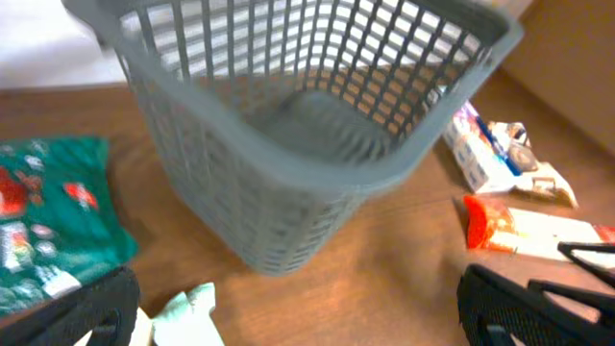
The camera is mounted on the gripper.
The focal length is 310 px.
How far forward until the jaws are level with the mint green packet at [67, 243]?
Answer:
18.9 centimeters
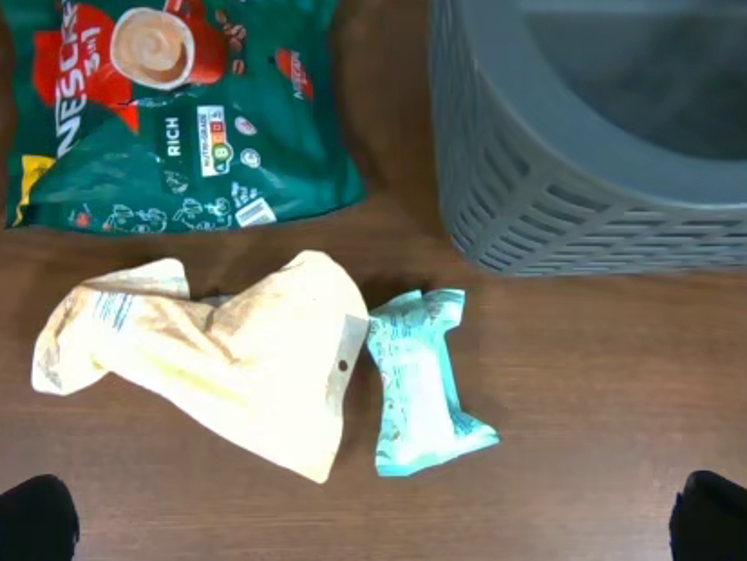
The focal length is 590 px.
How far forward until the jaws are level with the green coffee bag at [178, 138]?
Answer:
29.7 centimeters
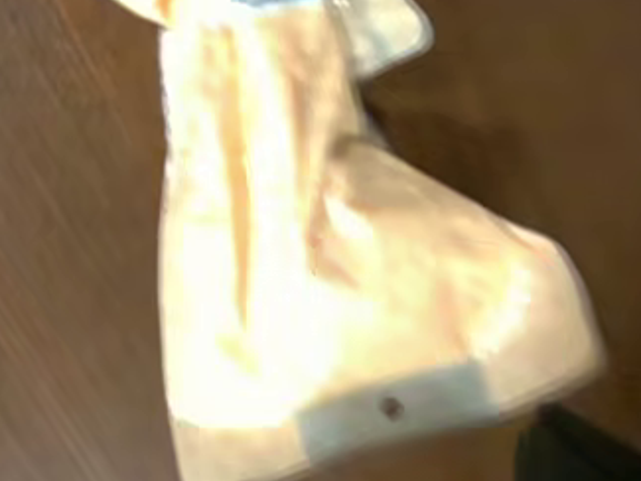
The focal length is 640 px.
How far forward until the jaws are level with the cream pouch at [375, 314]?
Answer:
10.7 centimeters
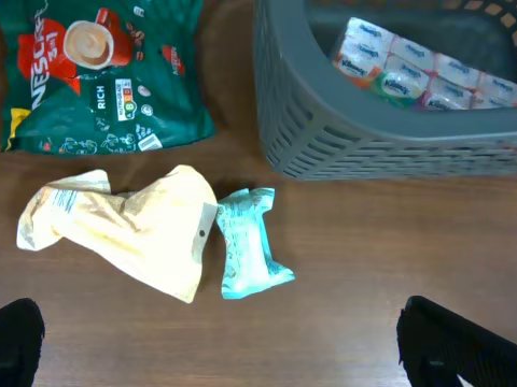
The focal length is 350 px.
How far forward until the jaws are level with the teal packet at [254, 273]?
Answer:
23.0 centimeters
